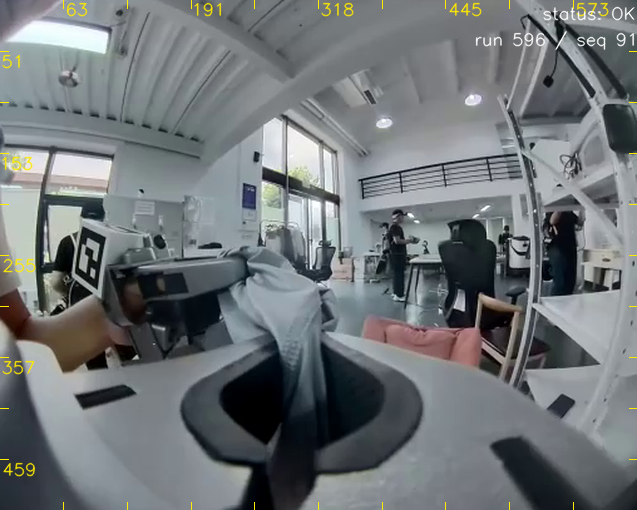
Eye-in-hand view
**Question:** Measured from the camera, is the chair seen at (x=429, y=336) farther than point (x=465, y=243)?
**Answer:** Nope.

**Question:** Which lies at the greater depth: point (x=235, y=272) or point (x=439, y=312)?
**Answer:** Point (x=439, y=312).

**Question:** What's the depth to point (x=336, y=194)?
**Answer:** 6.31 m.

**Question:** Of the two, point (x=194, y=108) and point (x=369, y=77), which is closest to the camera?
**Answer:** Point (x=194, y=108).

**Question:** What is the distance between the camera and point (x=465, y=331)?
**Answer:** 0.82 m.

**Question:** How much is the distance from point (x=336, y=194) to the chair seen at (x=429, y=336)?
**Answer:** 5.96 m.

